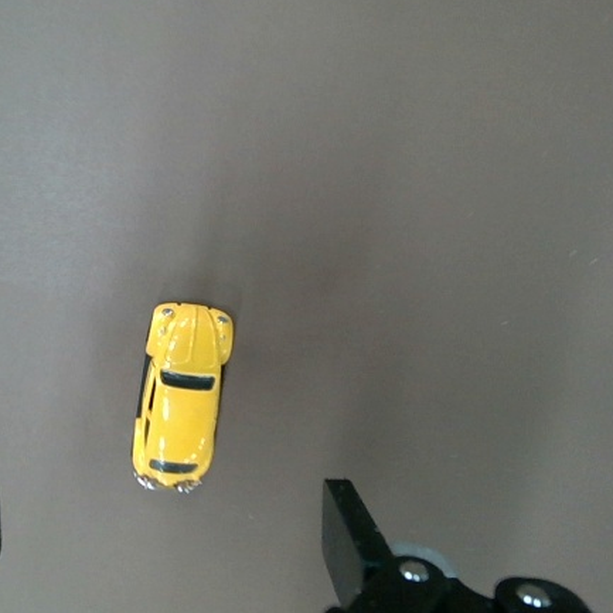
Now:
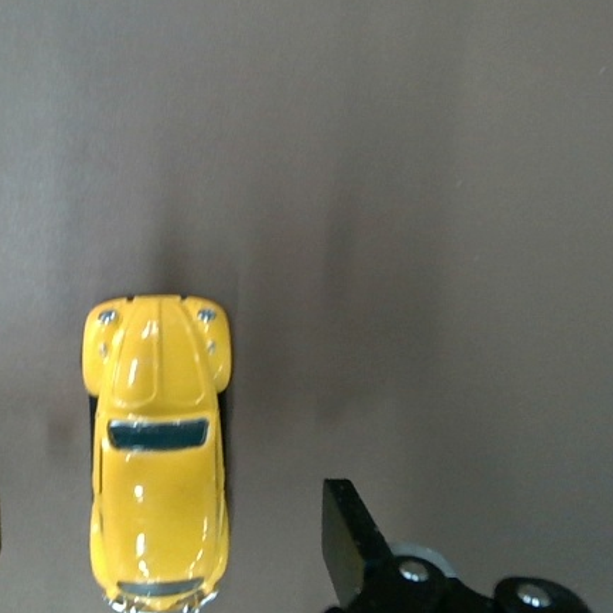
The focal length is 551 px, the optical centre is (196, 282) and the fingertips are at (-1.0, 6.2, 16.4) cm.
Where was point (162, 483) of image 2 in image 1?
[184, 407]
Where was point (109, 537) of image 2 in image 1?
[150, 435]
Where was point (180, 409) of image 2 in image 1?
[200, 370]
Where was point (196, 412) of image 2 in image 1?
[208, 372]
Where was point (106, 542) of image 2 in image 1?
[147, 439]
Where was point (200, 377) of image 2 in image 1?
[214, 354]
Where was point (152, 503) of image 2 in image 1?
[176, 418]
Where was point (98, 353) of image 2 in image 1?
[159, 332]
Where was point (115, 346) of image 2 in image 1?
[170, 329]
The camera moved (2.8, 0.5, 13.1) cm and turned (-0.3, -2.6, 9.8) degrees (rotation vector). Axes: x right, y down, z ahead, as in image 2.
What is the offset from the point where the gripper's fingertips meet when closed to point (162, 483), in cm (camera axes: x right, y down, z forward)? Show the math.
Same point in image 1: (184, 407)
Lens distortion: small
With the camera's turn undone = (184, 407) rotated by (0.3, 2.6, -9.8) degrees = (230, 402)
Parallax in y = 402 − 483 = -81 px
Pixels from centre = 402 − 282 = 120 px
Depth = (focal length × move down − pixels from centre × move ahead) / parallax = (551 × 0.5 − 120 × 13.1) / (-81) = (275.5 − 1572) / (-81) = -1296.5 / (-81) = 16.0 cm
Right of the camera = (x − centre x) × depth / focal length = (162 − 196) × 16.0 / 551 = -1.0 cm
Down from the camera = (y − centre y) × depth / focal length = (483 − 282) × 16.0 / 551 = 5.8 cm
From the fingertips = (right, down, depth) − fingertips = (-1.0, 5.8, 16.0) − (-1.0, 6.2, 16.4) = (0.0, -0.4, -0.4) cm
Would the fingertips close on that exact spot? yes
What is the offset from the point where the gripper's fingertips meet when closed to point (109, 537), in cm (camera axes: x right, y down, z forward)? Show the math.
Same point in image 1: (150, 435)
Lens distortion: small
With the camera's turn undone = (150, 435) rotated by (0.3, 2.6, -9.8) degrees = (201, 435)
Parallax in y = 435 − 537 = -102 px
Pixels from centre = 435 − 282 = 153 px
Depth = (focal length × move down − pixels from centre × move ahead) / parallax = (551 × 0.5 − 153 × 13.1) / (-102) = (275.5 − 2004.3) / (-102) = -1728.8 / (-102) = 16.9 cm
Right of the camera = (x − centre x) × depth / focal length = (109 − 196) × 16.9 / 551 = -2.7 cm
Down from the camera = (y − centre y) × depth / focal length = (537 − 282) × 16.9 / 551 = 7.8 cm
From the fingertips = (right, down, depth) − fingertips = (-2.7, 7.8, 16.9) − (-1.0, 6.2, 16.4) = (-1.7, 1.6, 0.5) cm
Would the fingertips close on that exact spot? maybe
